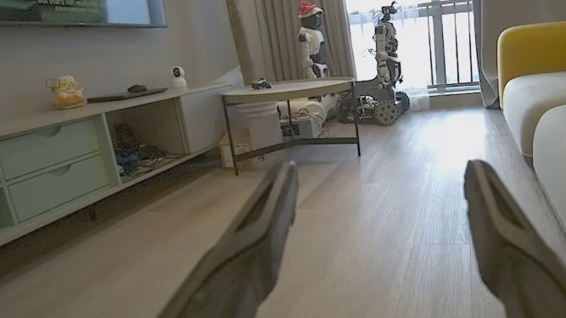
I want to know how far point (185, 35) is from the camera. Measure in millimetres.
That's 2886 millimetres.
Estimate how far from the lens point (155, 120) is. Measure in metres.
2.356 metres from the camera.
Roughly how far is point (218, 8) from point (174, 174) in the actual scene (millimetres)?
Just about 1291 millimetres.
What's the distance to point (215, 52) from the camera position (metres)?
Its depth is about 3.123 metres.
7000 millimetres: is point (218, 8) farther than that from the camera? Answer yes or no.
no
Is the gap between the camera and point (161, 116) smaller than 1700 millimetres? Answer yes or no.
no
